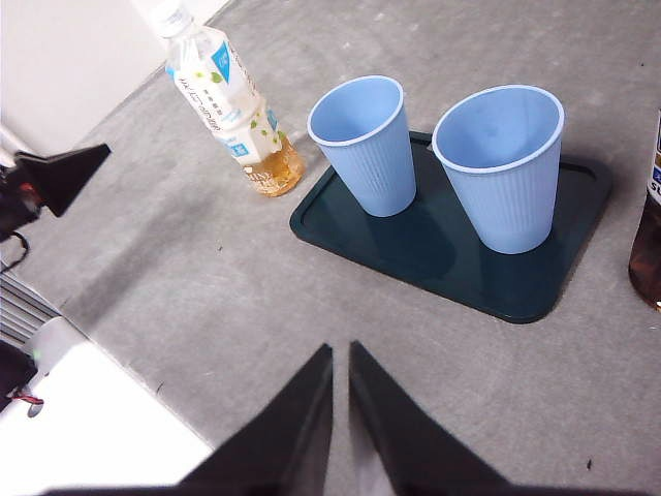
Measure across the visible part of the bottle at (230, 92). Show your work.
Physical size ≈ 6.0 cm
Opposite edges: (199, 114), (251, 79)
Size in pixels = √((251 − 199)² + (114 − 79)²) = 63 px
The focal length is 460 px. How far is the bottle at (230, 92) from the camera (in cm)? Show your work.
Distance from the camera = focal length × physical size ÷ size in pixels = 460 × 6.0 ÷ 63 = 43.8 cm
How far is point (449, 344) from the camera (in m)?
0.350
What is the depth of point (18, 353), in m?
0.498
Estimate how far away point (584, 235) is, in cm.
35.4
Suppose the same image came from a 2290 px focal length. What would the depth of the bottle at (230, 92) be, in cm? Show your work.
Distance from the camera = focal length × physical size ÷ size in pixels = 2290 × 6.0 ÷ 63 = 218.1 cm
